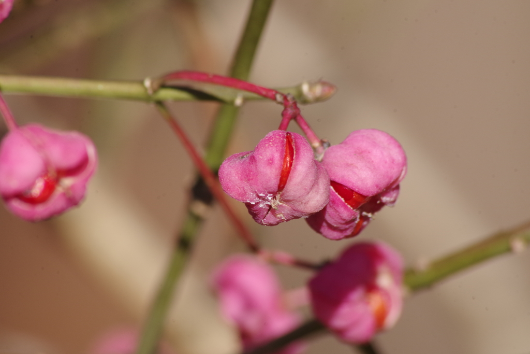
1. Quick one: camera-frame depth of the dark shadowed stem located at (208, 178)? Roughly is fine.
Approx. 4 in.
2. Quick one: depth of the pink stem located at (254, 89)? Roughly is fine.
Approx. 3 in.
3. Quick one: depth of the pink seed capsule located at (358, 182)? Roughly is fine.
Approx. 3 in.
